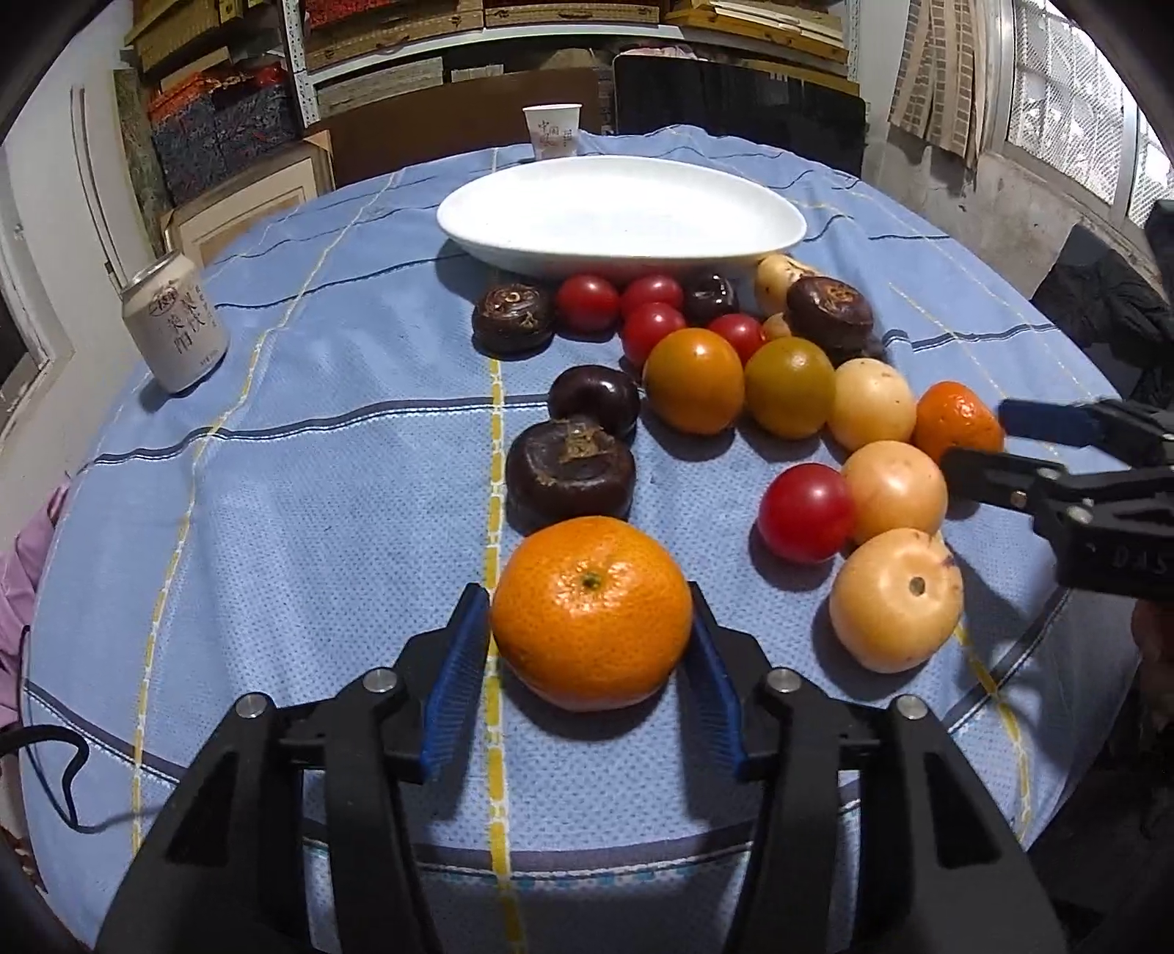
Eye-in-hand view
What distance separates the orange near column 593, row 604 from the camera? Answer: 8.8 cm
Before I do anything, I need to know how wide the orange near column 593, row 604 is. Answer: 4.3 cm
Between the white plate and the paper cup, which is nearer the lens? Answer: the white plate
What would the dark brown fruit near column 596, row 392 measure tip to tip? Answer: 3.2 cm
